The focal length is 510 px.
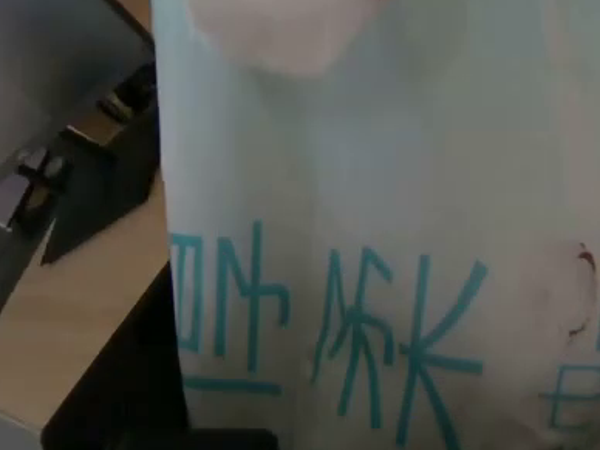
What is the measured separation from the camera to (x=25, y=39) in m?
0.466

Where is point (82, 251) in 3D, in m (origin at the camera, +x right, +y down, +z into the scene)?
(-0.255, 0.031, 0.646)

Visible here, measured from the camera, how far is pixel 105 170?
0.680 m

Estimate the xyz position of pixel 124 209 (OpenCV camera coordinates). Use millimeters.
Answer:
(-192, -17, 596)

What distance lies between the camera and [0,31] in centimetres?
46.7

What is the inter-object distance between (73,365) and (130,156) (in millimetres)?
250

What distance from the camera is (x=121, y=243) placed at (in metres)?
0.586

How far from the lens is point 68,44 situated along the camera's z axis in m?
0.460

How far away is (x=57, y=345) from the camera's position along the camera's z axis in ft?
1.852

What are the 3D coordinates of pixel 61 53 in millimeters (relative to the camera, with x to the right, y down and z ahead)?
(-206, -150, 469)

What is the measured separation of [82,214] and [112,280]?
0.157 metres

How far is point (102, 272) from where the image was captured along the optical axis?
579 millimetres

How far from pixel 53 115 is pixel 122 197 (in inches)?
4.58

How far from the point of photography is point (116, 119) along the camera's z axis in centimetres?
72.5

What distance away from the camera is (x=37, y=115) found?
0.539 meters

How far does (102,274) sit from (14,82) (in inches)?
8.14
